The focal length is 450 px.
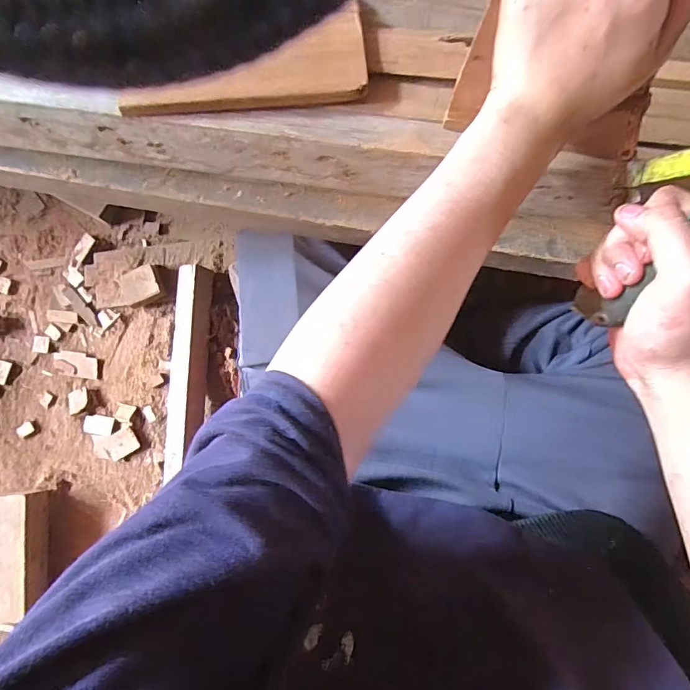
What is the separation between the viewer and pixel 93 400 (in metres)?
0.718

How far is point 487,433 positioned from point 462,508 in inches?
4.09

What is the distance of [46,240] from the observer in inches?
28.50

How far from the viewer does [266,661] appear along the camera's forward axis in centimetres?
18.8

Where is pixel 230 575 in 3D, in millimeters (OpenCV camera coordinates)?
(-48, 97, 187)

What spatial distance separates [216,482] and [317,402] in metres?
0.064

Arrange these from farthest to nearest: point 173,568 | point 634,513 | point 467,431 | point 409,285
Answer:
point 467,431 > point 634,513 > point 409,285 > point 173,568

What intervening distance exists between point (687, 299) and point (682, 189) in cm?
7.7

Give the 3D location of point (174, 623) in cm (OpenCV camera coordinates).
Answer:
(-6.4, 10.5, 16.8)

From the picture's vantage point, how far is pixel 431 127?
375mm

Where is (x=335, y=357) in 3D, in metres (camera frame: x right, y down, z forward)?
(-0.005, 0.007, 0.243)

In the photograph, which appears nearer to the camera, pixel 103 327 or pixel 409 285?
pixel 409 285

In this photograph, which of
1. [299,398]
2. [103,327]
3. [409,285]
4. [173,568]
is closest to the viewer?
[173,568]

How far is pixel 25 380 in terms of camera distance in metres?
0.723

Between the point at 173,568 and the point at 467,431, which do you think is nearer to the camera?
the point at 173,568

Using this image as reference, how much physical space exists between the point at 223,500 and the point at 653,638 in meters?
0.287

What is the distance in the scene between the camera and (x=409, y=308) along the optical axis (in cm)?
26.6

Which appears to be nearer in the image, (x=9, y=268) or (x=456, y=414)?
(x=456, y=414)

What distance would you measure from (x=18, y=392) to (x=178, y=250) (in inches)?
13.73

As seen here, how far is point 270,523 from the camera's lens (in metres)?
0.207

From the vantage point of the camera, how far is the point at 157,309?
0.709m

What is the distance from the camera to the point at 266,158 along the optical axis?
391 millimetres

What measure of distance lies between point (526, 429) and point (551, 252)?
7.18 inches
